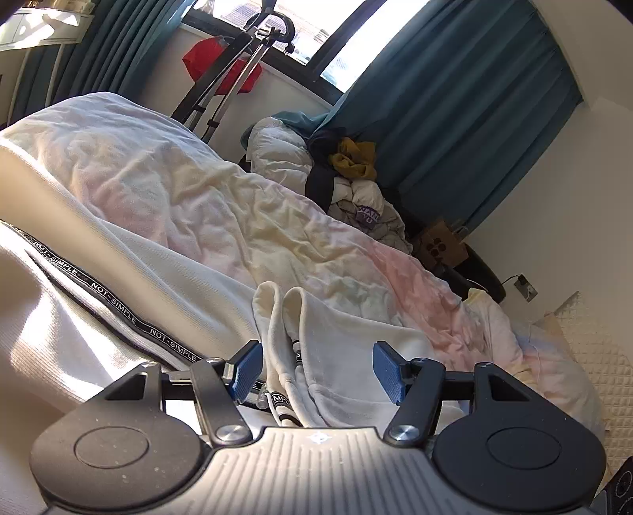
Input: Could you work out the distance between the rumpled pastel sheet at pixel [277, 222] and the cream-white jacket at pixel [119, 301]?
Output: 12.9 in
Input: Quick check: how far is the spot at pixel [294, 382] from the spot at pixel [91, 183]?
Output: 11.1 in
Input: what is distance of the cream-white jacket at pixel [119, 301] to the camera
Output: 6.7 in
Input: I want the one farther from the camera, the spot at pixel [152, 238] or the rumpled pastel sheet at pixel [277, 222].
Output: the rumpled pastel sheet at pixel [277, 222]
